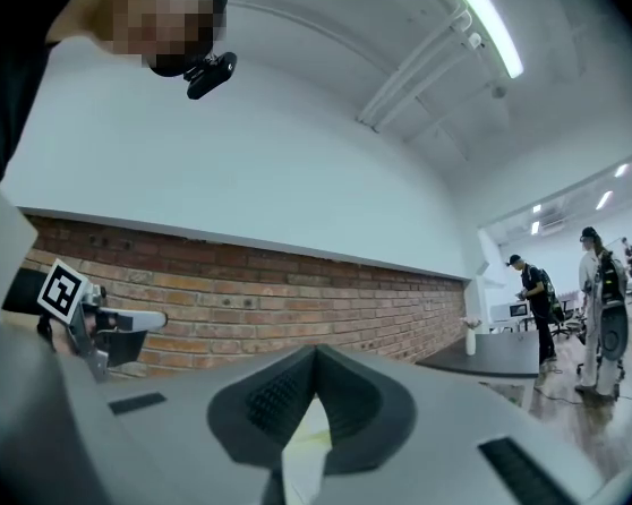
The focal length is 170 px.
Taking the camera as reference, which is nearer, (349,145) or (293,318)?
(293,318)

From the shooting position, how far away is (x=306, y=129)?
96.8 cm

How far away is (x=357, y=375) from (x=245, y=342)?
0.695 m

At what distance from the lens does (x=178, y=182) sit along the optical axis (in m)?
0.525

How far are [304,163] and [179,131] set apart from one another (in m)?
0.644

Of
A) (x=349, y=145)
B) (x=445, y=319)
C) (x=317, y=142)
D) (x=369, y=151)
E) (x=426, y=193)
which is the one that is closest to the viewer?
(x=317, y=142)

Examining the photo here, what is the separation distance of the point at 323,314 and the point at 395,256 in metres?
0.579

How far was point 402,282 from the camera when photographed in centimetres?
122.0

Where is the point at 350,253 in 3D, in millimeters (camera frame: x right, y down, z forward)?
(170, 2, 829)

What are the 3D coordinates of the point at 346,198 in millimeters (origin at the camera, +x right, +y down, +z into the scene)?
(170, -304, 934)

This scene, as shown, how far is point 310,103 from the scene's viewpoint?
1.108 meters

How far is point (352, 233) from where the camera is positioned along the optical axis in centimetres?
87.5

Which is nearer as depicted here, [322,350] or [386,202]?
[322,350]

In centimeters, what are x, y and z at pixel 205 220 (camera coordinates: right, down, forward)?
(-39.6, -11.9, 54.4)

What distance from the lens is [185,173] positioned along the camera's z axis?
54.5 cm

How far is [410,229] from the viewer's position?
48.01 inches

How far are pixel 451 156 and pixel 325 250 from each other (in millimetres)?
2817

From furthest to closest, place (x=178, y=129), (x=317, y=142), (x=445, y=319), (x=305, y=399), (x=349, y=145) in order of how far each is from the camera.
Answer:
1. (x=445, y=319)
2. (x=349, y=145)
3. (x=317, y=142)
4. (x=178, y=129)
5. (x=305, y=399)

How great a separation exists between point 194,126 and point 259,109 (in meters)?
0.422

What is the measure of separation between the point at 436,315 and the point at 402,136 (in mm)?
2160

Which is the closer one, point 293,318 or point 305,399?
point 305,399

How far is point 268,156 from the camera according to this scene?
0.761m

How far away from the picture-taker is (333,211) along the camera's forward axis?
0.854 m
